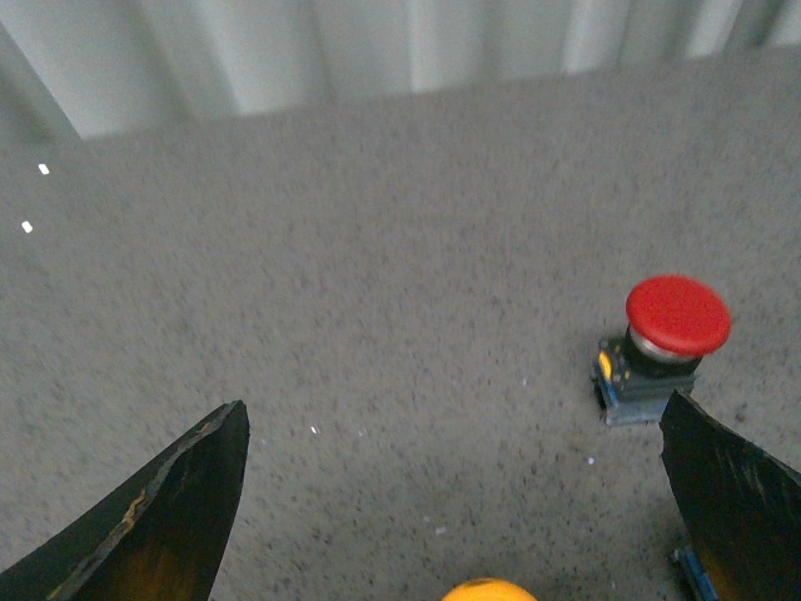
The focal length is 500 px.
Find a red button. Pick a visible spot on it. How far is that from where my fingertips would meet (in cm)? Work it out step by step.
Where the fingertips would meet: at (443, 413), depth ~ 10.2 cm
Red button: at (676, 312), depth ~ 19.2 cm
Ahead = object depth - fingertip depth = 19.2 - 10.2 = 9.0 cm
Right of the fingertips ~ 9.8 cm
Down from the fingertips ~ -2.0 cm
Straight-line distance = sqrt(ahead**2 + right**2 + down**2) = sqrt(9.0**2 + 9.8**2 + (-2.0)**2) = 13.5 cm
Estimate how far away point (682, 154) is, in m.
0.371
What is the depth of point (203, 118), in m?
0.477
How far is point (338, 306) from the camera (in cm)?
30.9
